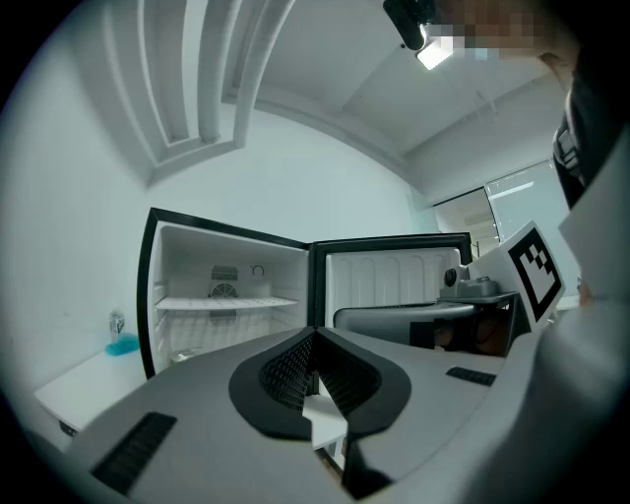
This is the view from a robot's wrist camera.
> Checking: how far is pixel <203, 332> from my camera right now?
36.9 centimetres
> Checking: how far is pixel <435, 270> from my camera right now?
30.4 centimetres
> Checking: how far is pixel <342, 264> from my camera right now?
38.3 centimetres
> Checking: how far is pixel <281, 246> from my camera right now?
38.9 centimetres
> Checking: how far is pixel <218, 329> from my camera right now?
40.5 centimetres
> Checking: how far is pixel <392, 291> from my camera right now?
34.2 centimetres
> Estimate how far from the lens pixel <290, 263> is.
48.9 centimetres
